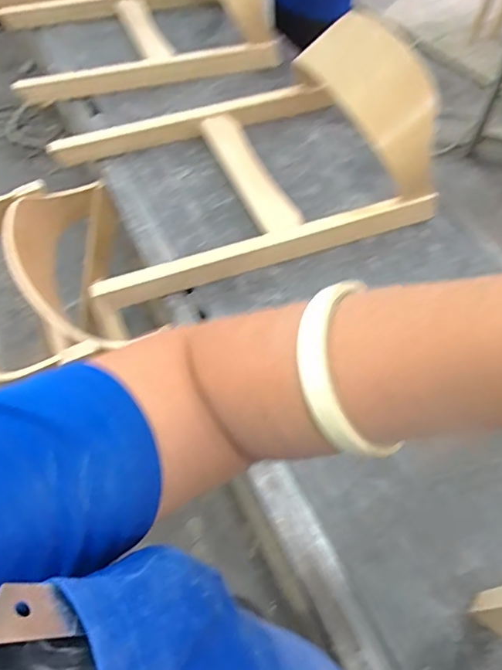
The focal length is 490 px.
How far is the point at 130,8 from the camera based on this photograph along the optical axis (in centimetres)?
159.9

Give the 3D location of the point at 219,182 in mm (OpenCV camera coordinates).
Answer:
(-70, -348, 1131)

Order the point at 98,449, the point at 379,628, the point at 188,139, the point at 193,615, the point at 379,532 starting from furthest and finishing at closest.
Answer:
the point at 188,139 > the point at 379,532 > the point at 379,628 > the point at 98,449 > the point at 193,615

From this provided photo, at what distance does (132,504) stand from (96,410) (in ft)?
0.15

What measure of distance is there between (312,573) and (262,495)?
0.417ft

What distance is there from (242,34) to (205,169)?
732 millimetres

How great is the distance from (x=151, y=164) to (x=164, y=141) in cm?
7.8

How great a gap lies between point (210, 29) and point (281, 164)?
0.74m

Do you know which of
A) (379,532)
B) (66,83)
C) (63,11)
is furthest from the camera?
(63,11)

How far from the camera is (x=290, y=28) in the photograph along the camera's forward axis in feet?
5.30

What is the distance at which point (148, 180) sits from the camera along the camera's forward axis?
1.16m

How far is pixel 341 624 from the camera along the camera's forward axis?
62.4 centimetres

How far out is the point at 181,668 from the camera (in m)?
0.18

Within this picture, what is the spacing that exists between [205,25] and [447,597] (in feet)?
5.63

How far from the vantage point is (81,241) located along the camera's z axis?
128.7 centimetres

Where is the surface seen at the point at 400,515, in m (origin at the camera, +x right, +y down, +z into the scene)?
(0.220, 0.266, 0.702)

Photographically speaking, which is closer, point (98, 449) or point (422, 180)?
point (98, 449)

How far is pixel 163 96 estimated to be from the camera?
4.467 ft

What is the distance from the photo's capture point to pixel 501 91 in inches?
80.34

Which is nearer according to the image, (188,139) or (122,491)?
(122,491)

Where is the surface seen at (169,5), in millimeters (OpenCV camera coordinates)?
(-254, -1040, 1580)

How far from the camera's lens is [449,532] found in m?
0.69

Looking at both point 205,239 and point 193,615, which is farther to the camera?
point 205,239
